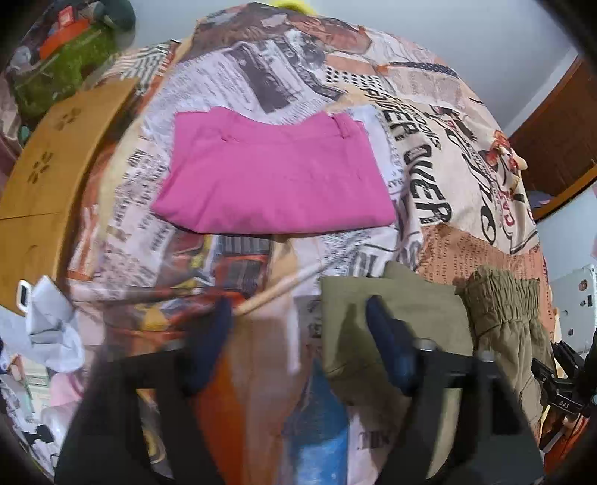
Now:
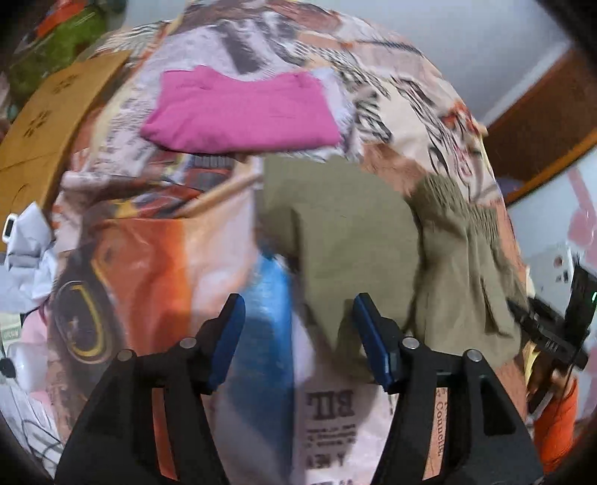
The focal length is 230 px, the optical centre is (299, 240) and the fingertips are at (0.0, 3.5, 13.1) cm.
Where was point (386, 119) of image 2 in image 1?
[441, 182]
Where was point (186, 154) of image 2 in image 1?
[213, 236]
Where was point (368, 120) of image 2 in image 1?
[423, 186]
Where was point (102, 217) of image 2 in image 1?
[127, 323]
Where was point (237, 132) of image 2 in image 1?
[272, 208]
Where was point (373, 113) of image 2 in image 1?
[427, 174]
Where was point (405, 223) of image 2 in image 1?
[462, 337]
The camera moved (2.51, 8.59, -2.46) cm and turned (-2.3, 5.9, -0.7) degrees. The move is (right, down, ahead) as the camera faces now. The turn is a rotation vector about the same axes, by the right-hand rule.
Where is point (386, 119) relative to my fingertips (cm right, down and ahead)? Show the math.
In image 1: (441, 182)
Lens distortion: too large to triangulate
Depth ≈ 25.5 cm
Right of the camera ≈ 11.4 cm
Down from the camera ≈ -15.7 cm
From the fingertips = (right, down, depth) − fingertips = (11.4, -15.7, 25.5) − (0.0, 3.5, 13.1) = (11.4, -19.2, 12.4) cm
Between the fingers? no
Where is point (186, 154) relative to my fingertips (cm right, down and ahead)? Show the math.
In image 1: (213, 236)
Lens distortion: too large to triangulate
Depth ≈ 22.9 cm
Right of the camera ≈ -13.1 cm
Down from the camera ≈ -9.9 cm
From the fingertips = (right, down, depth) − fingertips = (-13.1, -9.9, 22.9) − (0.0, 3.5, 13.1) = (-13.1, -13.4, 9.8) cm
Between the fingers? no
